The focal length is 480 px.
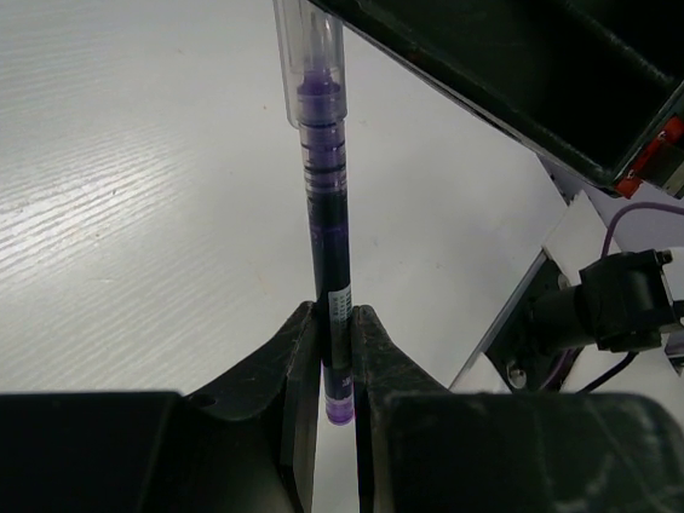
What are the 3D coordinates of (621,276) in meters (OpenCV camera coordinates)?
(0.247, 0.018, 0.407)

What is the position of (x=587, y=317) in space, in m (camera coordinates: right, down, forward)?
(0.234, 0.058, 0.441)

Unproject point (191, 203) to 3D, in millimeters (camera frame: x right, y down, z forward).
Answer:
(-101, -35, 322)

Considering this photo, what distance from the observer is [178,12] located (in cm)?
36.8

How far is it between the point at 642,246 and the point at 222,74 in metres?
0.639

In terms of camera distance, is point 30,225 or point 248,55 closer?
point 30,225

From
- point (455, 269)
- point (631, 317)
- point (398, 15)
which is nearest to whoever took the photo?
point (398, 15)

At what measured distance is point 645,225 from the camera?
674 mm

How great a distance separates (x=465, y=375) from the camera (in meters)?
0.426

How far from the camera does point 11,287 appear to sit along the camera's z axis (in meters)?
0.247

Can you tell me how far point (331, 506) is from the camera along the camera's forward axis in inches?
12.19

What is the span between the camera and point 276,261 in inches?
13.68

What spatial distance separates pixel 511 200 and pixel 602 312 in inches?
7.95

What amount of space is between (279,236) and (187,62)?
148 mm

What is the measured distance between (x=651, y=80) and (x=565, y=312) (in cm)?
41.1

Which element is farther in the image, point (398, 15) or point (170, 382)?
point (170, 382)

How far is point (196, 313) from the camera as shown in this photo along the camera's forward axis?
300 mm

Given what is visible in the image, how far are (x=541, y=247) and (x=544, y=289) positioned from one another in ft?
0.220

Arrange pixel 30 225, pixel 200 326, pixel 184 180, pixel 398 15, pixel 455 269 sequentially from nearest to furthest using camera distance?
pixel 398 15 → pixel 30 225 → pixel 200 326 → pixel 184 180 → pixel 455 269

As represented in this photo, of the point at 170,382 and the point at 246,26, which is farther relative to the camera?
the point at 246,26

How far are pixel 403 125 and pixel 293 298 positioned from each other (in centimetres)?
24.6

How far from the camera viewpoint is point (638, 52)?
9.3 centimetres

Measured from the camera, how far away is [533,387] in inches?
18.77
